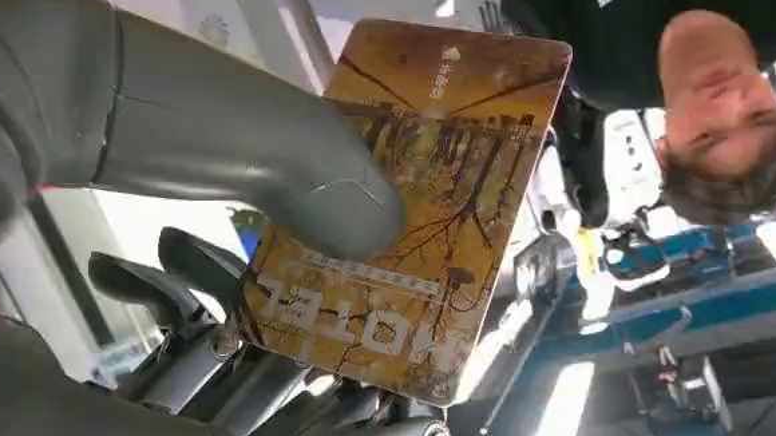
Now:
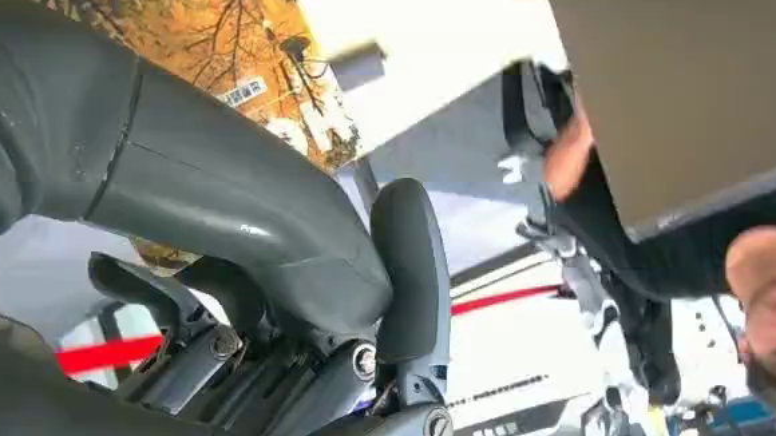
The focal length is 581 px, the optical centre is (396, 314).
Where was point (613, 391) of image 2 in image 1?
[548, 215]
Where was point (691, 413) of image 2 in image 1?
[616, 234]
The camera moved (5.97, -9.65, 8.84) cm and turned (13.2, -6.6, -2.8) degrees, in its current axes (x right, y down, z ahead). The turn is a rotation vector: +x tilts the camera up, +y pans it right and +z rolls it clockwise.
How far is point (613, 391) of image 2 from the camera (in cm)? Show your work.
Match in image 1: (548, 215)
Lens distortion: small
Corrected for the turn = (548, 215) rotated by (-13.2, 6.6, 2.8) degrees = (622, 358)
Disparity in y = 358 − 391 = -33 px
Pixels from centre = 358 − 314 = 44 px
Depth = (focal length × move down − pixels from centre × move ahead) / disparity = (581 × (-9.65) − 44 × 8.84) / (-33) = (-5606.65 − 388.96) / (-33) = -5995.61 / (-33) = 181.7 cm
